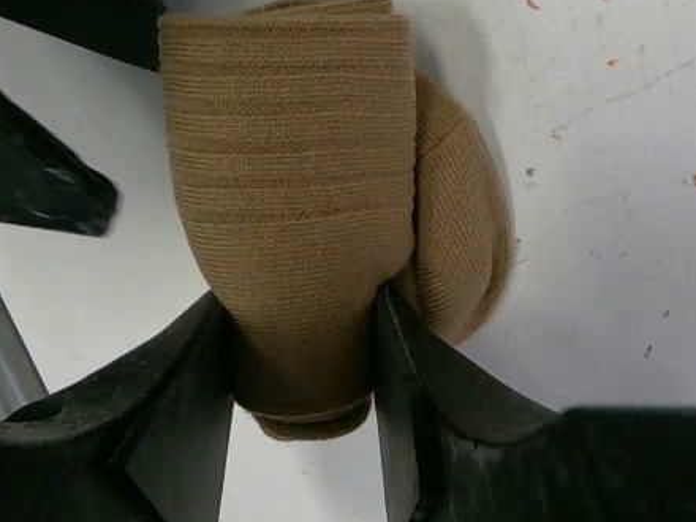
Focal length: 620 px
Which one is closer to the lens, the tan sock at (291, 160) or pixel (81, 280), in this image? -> the tan sock at (291, 160)
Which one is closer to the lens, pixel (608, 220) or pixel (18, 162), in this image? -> pixel (18, 162)
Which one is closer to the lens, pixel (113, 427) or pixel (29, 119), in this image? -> pixel (113, 427)
